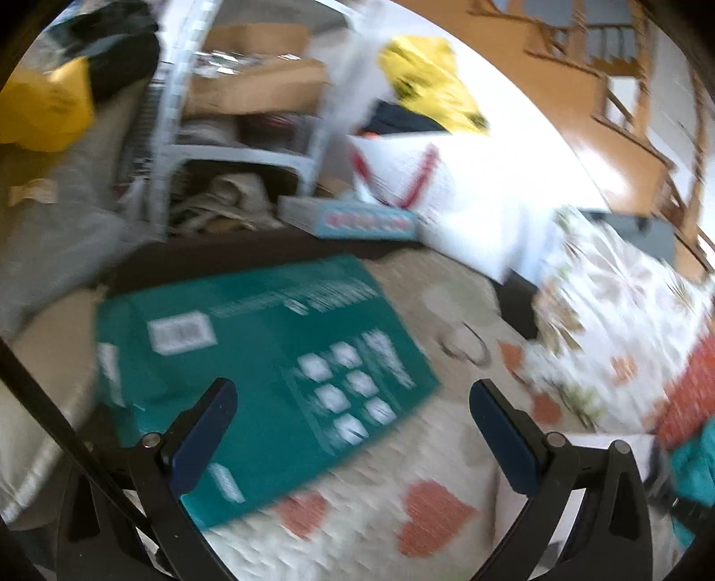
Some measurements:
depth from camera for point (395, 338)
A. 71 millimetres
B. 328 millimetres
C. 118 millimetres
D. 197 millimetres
B. 328 millimetres
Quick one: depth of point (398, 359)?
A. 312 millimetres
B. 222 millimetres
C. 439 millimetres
A. 312 millimetres
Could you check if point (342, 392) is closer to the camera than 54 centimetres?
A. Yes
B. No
A. Yes
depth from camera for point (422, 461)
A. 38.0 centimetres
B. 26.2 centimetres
B. 26.2 centimetres
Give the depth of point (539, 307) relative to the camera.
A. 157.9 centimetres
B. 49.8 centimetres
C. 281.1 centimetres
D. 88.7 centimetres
B. 49.8 centimetres
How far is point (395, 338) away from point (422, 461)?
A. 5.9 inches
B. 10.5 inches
A. 5.9 inches
